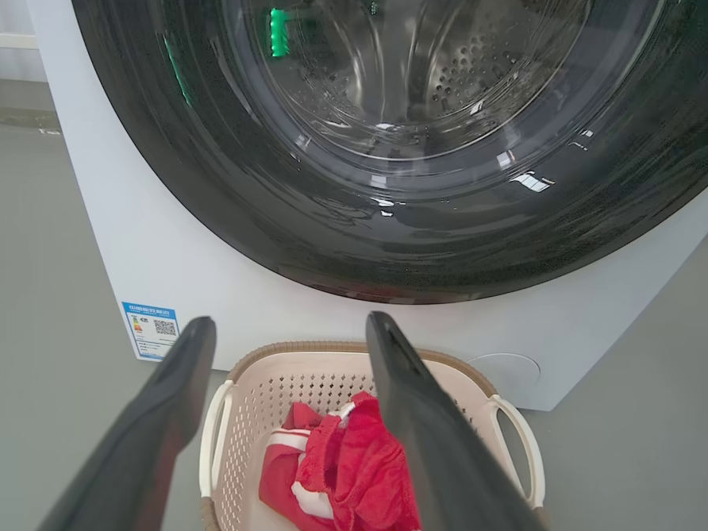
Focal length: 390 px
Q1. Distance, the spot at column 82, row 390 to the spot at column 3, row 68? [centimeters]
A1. 103.9 centimeters.

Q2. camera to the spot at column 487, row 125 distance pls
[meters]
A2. 0.323 meters.

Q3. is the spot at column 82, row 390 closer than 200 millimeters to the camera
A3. No.

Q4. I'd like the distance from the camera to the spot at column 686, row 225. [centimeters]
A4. 36.2 centimeters.

